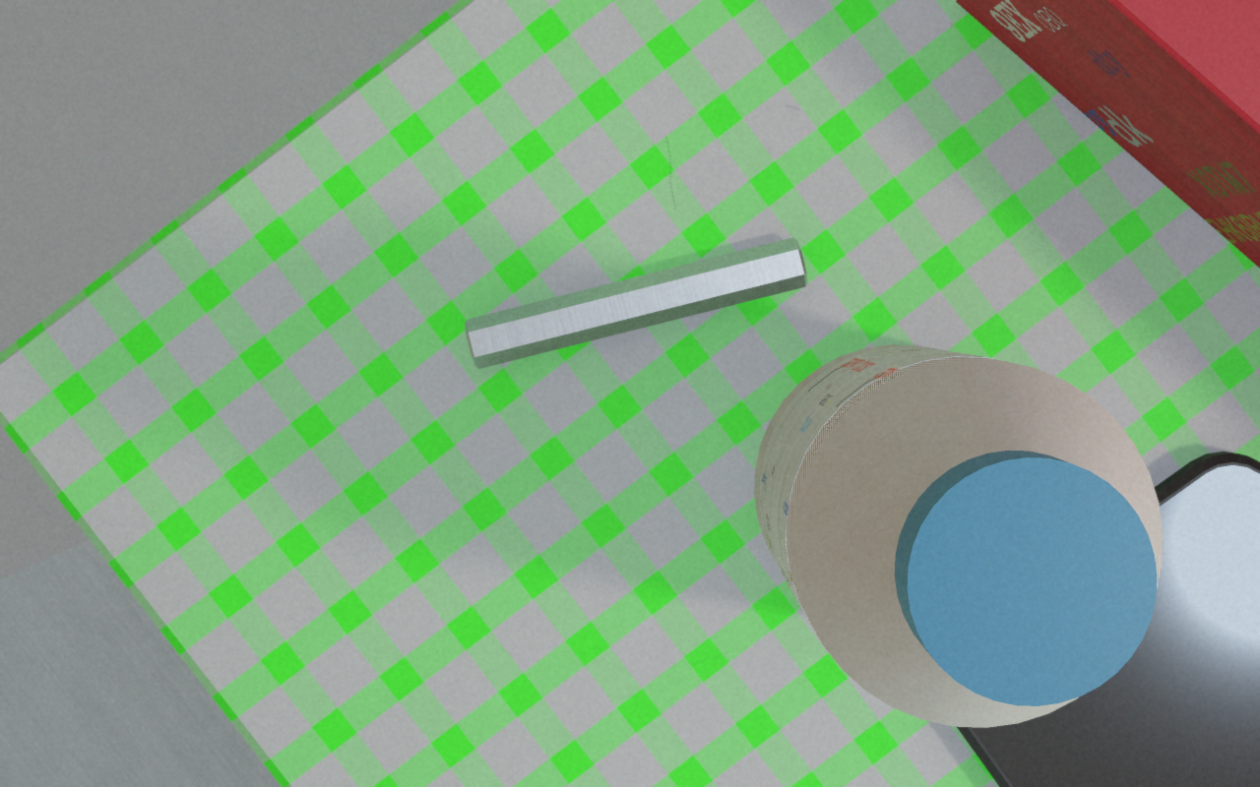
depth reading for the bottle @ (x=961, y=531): 0.27 meters
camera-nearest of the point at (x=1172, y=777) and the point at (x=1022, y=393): The point at (x=1022, y=393)
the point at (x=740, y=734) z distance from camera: 0.41 meters
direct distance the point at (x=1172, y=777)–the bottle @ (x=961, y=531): 0.15 meters
